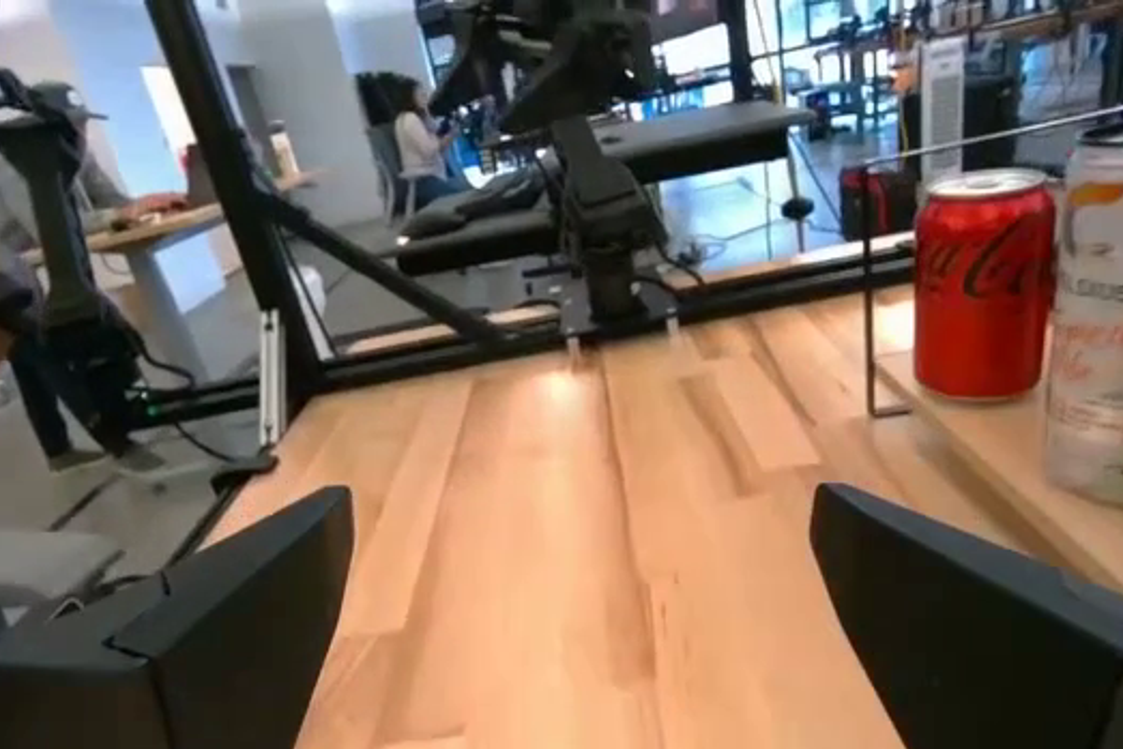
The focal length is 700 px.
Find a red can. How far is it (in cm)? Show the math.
Pixel: (986, 222)
Edge pixels: (981, 397), (987, 170)
Span in pixels = √((987 − 981)² + (397 − 170)²) = 227 px
Actual span ≈ 12.5 cm
Distance = focal length × actual span / span in pixels = 700 × 12.5 / 227 = 38.5 cm
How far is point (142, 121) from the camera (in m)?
4.085
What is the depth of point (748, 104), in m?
1.370
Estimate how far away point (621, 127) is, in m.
1.366
